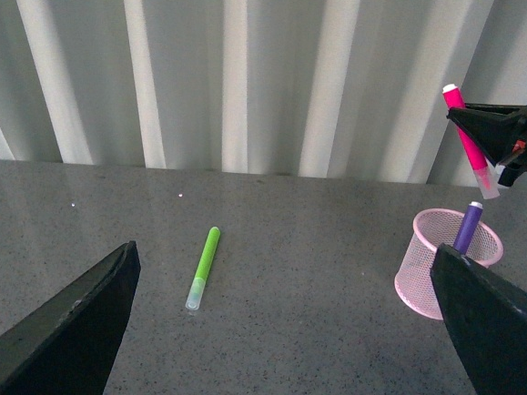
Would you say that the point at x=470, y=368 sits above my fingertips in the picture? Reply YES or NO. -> NO
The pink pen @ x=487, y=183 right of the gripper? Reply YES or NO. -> YES
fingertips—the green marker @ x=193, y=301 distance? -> 34 centimetres
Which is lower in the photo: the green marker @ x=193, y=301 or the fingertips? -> the green marker @ x=193, y=301
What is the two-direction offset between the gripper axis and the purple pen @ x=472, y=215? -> 24 centimetres to the right and 16 centimetres down
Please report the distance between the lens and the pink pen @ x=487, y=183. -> 34 centimetres
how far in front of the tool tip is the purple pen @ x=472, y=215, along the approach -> 25 centimetres
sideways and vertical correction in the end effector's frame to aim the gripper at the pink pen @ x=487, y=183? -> 22 centimetres to the right and 10 centimetres down
